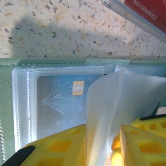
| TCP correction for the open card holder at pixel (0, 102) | left by 6.0 cm / up by 2.5 cm |
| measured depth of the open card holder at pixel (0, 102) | 8.0 cm |
